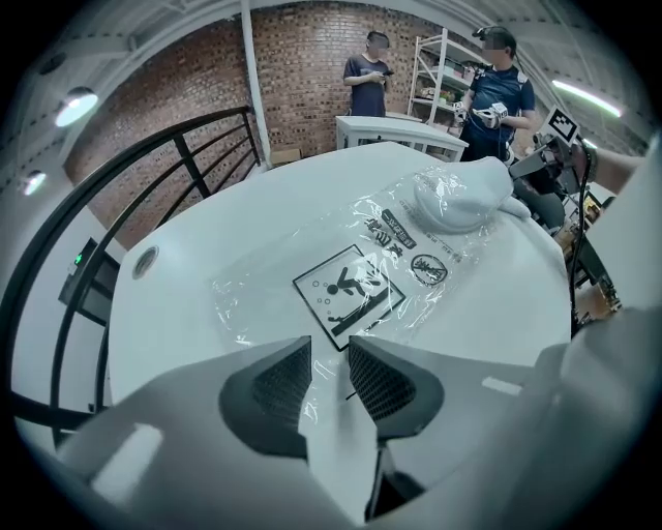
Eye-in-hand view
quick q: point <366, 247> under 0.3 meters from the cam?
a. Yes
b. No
a
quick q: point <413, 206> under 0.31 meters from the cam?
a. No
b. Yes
b
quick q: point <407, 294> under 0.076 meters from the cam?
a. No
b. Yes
a
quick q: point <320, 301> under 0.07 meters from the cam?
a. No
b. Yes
a
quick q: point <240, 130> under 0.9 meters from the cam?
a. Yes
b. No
b
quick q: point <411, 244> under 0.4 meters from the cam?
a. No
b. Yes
b
